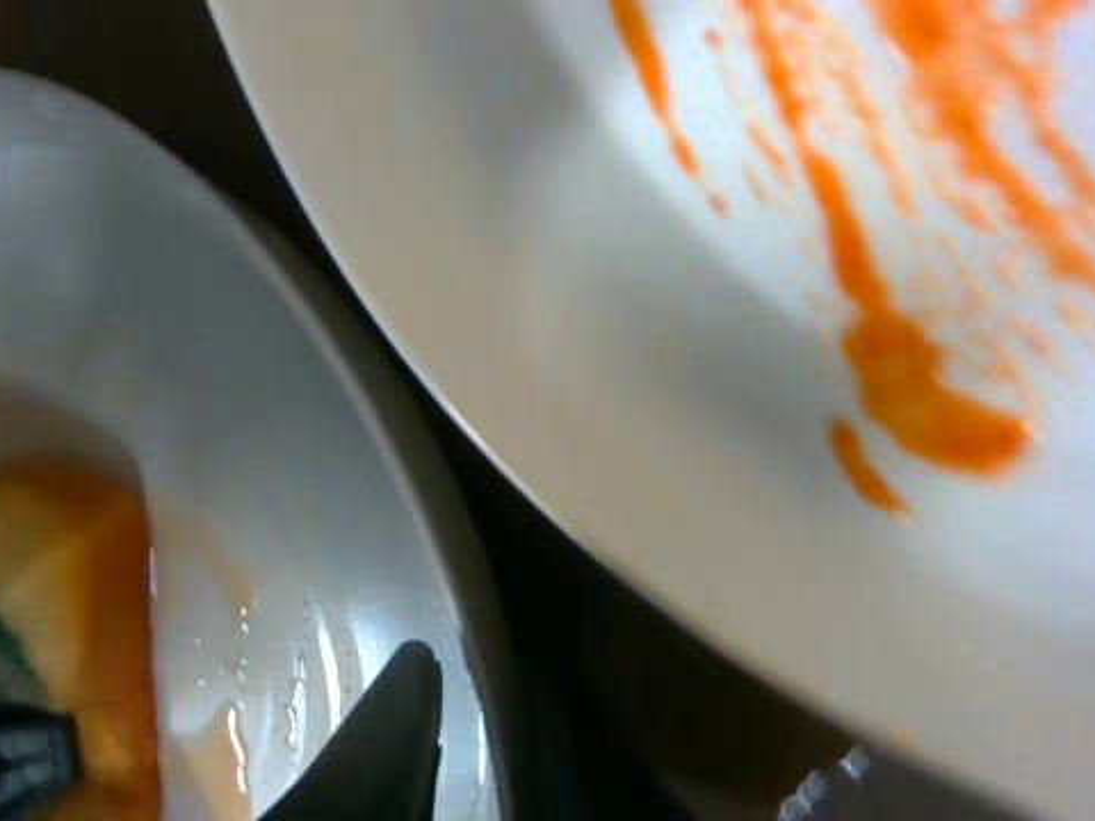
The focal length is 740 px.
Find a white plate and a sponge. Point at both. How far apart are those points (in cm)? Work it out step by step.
White plate: pixel (601, 318), depth ≈ 7.2 cm
Sponge: pixel (7, 578), depth ≈ 12.1 cm
Difference across the image ≈ 9.7 cm
Depth difference = 12.1 - 7.2 = 4.9 cm
Total distance = √(difference across the image² + depth difference²) = √(9.7² + 4.9²) = 10.9 cm
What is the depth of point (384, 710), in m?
0.07
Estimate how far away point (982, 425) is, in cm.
6.4
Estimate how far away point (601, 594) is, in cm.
9.4
